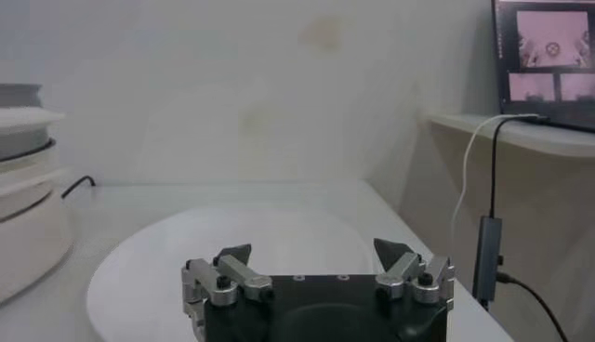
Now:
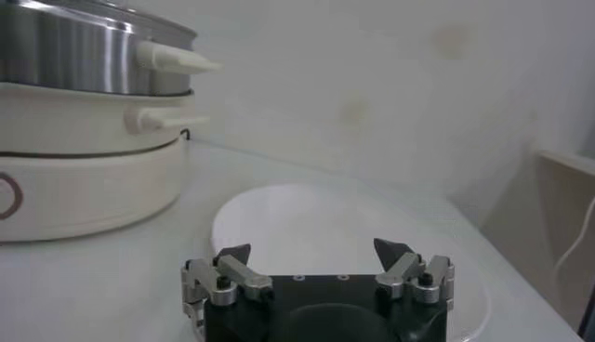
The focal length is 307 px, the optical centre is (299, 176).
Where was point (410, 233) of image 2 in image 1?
[314, 226]
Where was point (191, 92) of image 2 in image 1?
[53, 143]
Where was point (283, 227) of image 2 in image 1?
[185, 254]
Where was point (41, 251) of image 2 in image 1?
out of view
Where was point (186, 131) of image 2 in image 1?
[87, 178]
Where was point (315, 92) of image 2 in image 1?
[212, 108]
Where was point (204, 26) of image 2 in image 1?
[80, 66]
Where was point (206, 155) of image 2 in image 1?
[114, 197]
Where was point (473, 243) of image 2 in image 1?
[380, 218]
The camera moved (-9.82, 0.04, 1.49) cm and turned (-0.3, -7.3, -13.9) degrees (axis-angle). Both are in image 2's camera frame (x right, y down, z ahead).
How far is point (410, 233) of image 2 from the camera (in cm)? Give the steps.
Same point in image 1: (314, 226)
Lens distortion: small
Without the rotation = (314, 226) rotated by (0.3, 7.3, 13.9) degrees = (341, 232)
Shift in x = 341 - 410 = -69 px
Pixels from centre = 341 - 299 = 42 px
Depth = (focal length · move right - pixels from centre · move ahead) / shift = (307 · (-9.82) - 42 · 1.49) / (-69) = (-3014.74 - 62.58) / (-69) = -3077.32 / (-69) = 44.6 cm
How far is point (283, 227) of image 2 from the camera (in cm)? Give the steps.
Same point in image 1: (185, 254)
Lens distortion: small
Without the rotation = (185, 254) rotated by (0.3, 7.3, 13.9) degrees = (213, 225)
Shift in x = 213 - 283 = -70 px
Pixels from centre = 213 - 299 = -86 px
Depth = (focal length · move right - pixels from centre · move ahead) / shift = (307 · (-9.82) - (-86) · 1.49) / (-70) = (-3014.74 - (-128.14)) / (-70) = -2886.6 / (-70) = 41.2 cm
